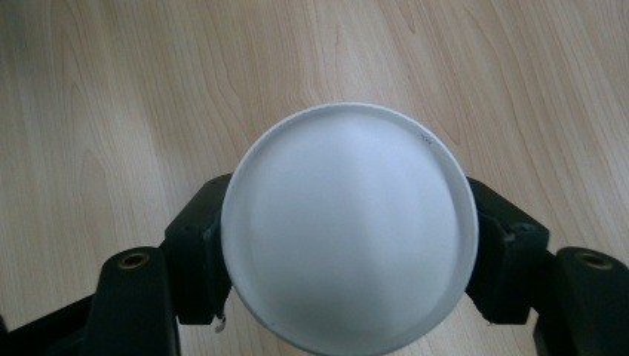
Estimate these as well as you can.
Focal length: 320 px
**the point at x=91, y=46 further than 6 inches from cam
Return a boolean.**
true

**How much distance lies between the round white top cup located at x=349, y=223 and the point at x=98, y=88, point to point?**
Looks like 11.1 inches.

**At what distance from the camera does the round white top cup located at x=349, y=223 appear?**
Roughly 2.9 inches from the viewpoint.

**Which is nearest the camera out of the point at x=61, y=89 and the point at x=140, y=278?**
The closer one is the point at x=140, y=278.

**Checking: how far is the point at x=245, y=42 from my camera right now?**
The point at x=245, y=42 sits about 10.5 inches away.

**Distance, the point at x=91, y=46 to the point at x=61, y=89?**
Close to 1.7 inches.

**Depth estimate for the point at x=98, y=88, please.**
The depth is 10.5 inches.

